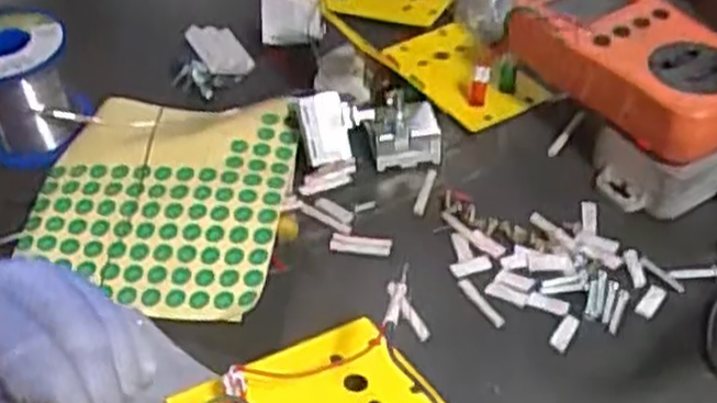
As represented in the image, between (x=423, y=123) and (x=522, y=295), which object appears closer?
(x=522, y=295)

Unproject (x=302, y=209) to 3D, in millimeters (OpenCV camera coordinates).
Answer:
(-30, 4, 447)

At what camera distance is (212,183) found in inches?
17.28

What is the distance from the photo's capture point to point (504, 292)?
1.334 ft

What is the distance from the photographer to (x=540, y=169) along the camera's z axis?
1.519 feet

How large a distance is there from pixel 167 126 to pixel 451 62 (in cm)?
18.1

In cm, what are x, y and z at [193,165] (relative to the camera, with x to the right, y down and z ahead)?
(-8.9, -2.0, 45.5)

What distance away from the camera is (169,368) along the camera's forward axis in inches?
14.10

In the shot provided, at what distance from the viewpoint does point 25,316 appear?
22.9cm

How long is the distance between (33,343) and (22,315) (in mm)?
11

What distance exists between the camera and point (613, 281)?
40.5cm

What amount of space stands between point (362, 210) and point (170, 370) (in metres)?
0.137

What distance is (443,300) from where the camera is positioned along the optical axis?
1.331ft

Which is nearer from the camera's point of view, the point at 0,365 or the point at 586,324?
the point at 0,365

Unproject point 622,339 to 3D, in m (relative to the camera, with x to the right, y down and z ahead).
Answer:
(0.119, 0.062, 0.391)

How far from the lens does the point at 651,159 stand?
421 millimetres

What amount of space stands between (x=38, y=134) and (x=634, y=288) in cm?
33.5

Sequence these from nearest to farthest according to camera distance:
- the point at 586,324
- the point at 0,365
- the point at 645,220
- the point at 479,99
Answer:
the point at 0,365 < the point at 586,324 < the point at 645,220 < the point at 479,99

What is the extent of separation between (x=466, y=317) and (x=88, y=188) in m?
0.207

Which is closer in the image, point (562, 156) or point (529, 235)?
point (529, 235)

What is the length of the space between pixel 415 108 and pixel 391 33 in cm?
9.4

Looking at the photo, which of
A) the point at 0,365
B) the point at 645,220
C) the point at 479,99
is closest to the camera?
the point at 0,365

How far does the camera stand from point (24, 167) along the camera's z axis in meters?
0.479
